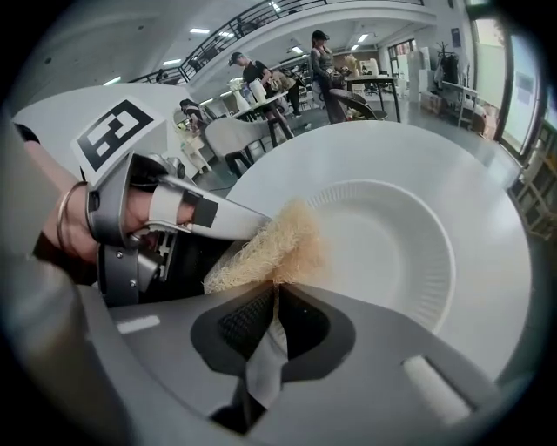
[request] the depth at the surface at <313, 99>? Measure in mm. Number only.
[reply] 2894
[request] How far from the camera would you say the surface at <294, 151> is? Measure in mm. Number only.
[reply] 260
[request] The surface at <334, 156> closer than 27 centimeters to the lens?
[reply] Yes
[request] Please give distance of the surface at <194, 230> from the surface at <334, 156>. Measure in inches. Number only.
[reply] 9.1
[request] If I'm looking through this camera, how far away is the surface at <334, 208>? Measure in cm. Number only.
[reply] 14.1
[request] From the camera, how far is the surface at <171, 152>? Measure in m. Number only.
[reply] 2.003
